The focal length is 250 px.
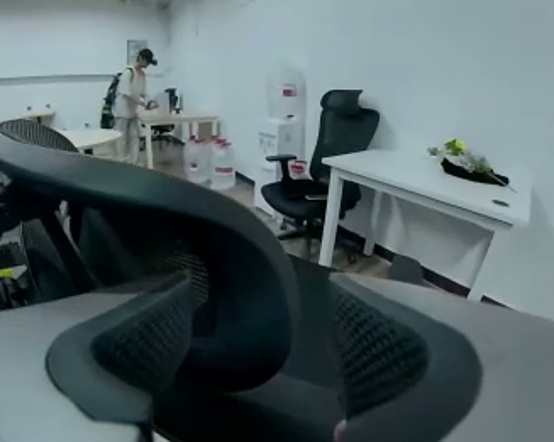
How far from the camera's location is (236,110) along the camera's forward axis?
10.342 ft

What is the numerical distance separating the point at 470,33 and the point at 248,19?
99.12 inches

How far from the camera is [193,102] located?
417.4 cm

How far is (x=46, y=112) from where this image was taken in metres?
3.686

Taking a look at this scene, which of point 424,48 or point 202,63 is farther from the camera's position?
point 202,63

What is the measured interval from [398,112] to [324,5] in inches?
45.95

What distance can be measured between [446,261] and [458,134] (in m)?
0.854

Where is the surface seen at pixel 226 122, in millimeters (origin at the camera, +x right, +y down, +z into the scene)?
(-729, -1393, 3425)

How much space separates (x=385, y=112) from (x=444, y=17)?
74.7 cm

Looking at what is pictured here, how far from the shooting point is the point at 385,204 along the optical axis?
6.291ft

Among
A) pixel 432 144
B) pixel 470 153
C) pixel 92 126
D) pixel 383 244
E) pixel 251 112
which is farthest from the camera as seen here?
pixel 92 126

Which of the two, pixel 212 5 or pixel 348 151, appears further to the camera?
pixel 212 5

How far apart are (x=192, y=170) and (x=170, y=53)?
379.1 cm

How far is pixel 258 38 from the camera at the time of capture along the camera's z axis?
2.420 meters

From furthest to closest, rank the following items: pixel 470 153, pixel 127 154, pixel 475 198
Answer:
1. pixel 127 154
2. pixel 470 153
3. pixel 475 198

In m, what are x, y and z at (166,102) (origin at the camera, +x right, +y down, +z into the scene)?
(-1.700, -1.756, 3.378)

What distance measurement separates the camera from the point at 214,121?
3572 millimetres

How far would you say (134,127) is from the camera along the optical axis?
3271 millimetres

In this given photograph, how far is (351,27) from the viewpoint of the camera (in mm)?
1583

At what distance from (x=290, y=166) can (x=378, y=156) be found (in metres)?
0.874

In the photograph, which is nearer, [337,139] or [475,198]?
[475,198]

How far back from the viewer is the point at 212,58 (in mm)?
3306

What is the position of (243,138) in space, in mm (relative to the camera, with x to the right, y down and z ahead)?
(-435, -1062, 3164)
